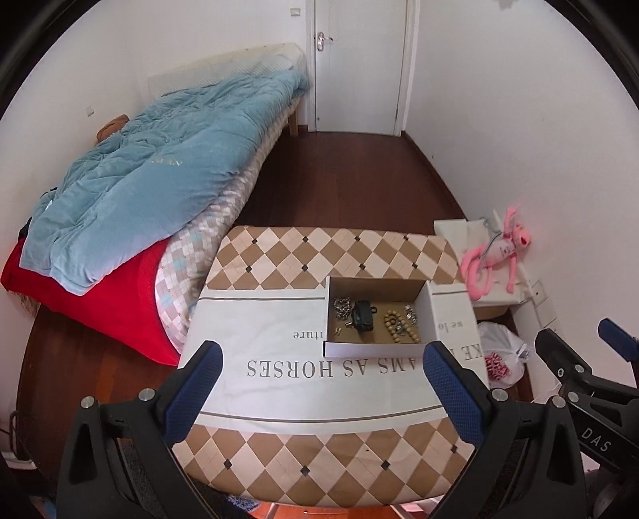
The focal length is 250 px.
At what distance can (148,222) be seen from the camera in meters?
0.443

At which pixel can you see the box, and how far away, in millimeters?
(372, 350), 358 millimeters

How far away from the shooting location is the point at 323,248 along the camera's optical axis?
54.6 cm

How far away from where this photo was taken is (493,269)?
82.9 cm

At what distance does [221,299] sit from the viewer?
0.462 metres

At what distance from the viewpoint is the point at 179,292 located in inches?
18.26

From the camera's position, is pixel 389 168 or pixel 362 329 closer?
pixel 362 329

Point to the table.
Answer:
[280,383]

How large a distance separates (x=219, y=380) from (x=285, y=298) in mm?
199

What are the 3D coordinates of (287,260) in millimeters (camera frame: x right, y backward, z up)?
(-72, -524, 22)

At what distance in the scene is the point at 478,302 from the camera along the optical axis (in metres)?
0.730

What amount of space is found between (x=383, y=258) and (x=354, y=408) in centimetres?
32.1

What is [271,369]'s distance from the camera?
38.0 centimetres

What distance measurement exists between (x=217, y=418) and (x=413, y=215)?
4.530 feet

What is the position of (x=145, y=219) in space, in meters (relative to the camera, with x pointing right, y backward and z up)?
(-0.392, -0.439, 0.116)

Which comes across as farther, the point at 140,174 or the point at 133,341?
the point at 133,341

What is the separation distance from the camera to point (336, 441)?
11.99 inches

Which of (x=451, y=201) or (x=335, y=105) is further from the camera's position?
(x=335, y=105)

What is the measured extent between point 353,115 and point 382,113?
29.1cm
